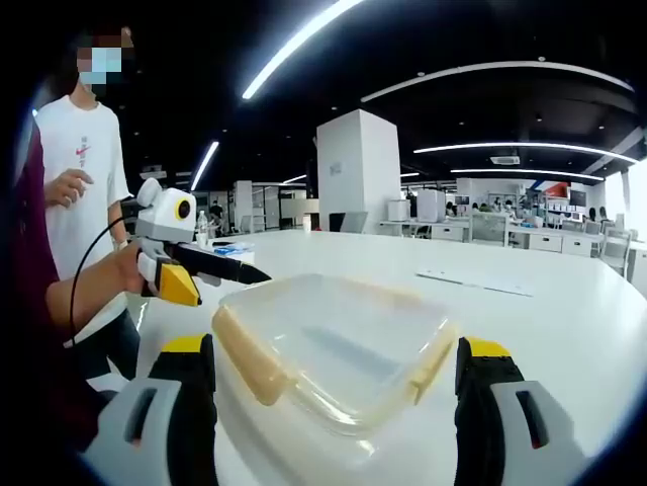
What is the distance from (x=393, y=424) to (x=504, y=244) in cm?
226.2

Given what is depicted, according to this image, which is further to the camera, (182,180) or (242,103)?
(182,180)

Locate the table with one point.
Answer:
[566, 334]

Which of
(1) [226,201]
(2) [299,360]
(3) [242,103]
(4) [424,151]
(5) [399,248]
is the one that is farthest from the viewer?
(1) [226,201]

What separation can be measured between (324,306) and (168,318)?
298mm

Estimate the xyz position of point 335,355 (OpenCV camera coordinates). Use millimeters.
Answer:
(-1, 128, 227)

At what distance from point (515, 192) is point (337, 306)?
7260 mm

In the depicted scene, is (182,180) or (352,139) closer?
(352,139)

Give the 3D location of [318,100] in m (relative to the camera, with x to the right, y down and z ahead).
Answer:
(-0.280, -2.408, 2.941)

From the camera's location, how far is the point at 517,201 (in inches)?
183.02

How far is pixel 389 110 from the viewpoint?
3251 millimetres

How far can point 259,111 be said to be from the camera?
3060 millimetres

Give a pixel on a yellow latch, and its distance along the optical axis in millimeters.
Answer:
(245, 359), 111 millimeters

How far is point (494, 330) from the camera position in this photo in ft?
0.73

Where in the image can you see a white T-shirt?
(97, 184)

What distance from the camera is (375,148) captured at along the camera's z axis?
3247 millimetres

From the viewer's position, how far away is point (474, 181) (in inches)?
222.10

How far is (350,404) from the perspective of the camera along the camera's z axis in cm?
15.2

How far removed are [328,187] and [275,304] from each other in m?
3.61

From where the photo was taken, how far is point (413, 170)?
18.052ft
